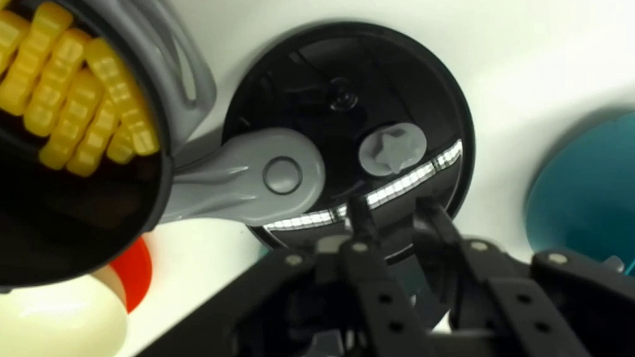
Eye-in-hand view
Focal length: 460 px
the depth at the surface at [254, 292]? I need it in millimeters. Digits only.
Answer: 107
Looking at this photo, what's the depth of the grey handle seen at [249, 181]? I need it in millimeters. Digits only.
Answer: 208
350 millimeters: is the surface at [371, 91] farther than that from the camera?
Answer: Nope
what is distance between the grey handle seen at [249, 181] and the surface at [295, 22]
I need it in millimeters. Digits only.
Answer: 77
